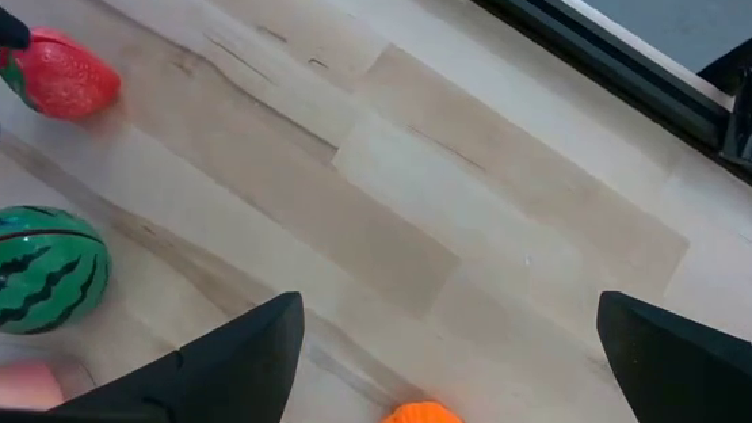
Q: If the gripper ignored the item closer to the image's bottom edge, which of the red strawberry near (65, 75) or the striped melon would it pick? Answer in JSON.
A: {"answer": "the red strawberry"}
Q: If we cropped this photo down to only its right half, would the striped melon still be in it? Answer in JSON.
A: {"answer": "no"}
